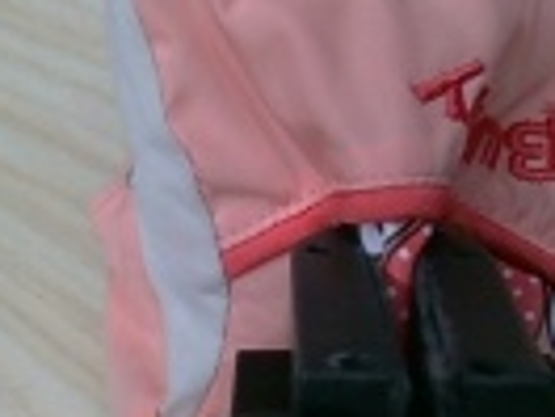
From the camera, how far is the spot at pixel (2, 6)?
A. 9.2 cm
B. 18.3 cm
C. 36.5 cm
B
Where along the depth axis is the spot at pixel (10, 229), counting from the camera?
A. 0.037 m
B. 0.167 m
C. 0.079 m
B
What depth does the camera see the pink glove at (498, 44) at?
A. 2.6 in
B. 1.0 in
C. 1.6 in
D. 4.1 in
D
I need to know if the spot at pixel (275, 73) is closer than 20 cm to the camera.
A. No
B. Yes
B
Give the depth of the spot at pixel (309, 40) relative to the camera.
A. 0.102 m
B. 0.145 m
A
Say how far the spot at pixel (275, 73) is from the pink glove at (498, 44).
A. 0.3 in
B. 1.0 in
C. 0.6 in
B
